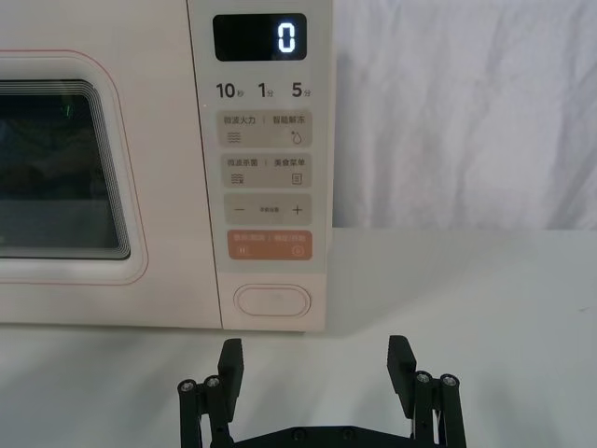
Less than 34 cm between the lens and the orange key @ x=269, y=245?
yes

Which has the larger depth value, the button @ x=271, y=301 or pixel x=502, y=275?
pixel x=502, y=275

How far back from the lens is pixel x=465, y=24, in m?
0.476 m

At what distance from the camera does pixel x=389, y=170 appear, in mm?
559 mm

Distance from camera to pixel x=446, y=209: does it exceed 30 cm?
yes

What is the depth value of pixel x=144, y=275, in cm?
27.3 cm

